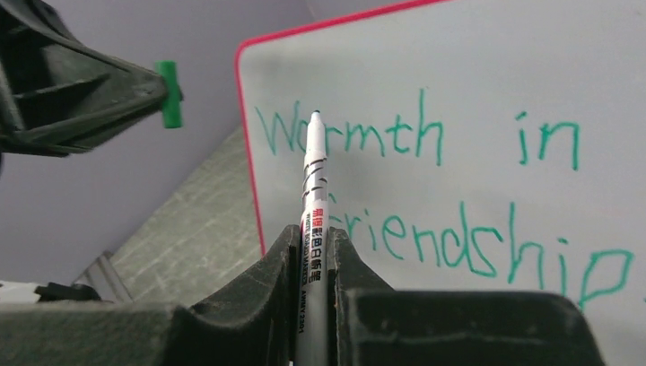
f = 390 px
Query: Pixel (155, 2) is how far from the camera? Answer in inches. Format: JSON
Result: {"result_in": 29.0}
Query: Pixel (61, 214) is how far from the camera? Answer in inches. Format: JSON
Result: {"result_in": 28.4}
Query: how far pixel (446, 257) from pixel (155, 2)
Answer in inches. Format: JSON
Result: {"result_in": 28.4}
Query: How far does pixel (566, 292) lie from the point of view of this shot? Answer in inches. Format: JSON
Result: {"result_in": 9.4}
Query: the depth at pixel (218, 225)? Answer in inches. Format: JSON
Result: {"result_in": 26.2}
